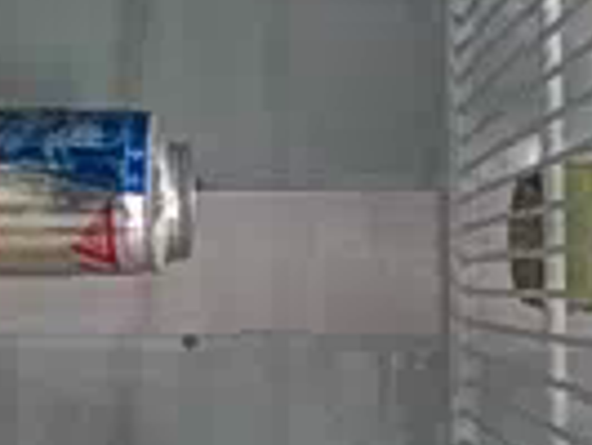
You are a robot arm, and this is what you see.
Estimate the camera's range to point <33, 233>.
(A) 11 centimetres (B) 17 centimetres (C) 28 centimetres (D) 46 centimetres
C

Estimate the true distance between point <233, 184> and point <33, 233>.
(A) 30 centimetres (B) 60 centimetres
A

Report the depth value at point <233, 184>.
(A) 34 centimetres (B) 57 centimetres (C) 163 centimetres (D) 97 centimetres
B

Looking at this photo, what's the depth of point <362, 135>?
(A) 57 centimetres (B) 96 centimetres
A

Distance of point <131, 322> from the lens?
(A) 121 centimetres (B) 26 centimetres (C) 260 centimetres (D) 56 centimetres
D

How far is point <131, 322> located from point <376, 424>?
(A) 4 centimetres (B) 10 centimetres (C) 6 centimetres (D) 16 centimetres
D

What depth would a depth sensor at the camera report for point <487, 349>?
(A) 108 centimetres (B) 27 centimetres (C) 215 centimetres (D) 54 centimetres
D

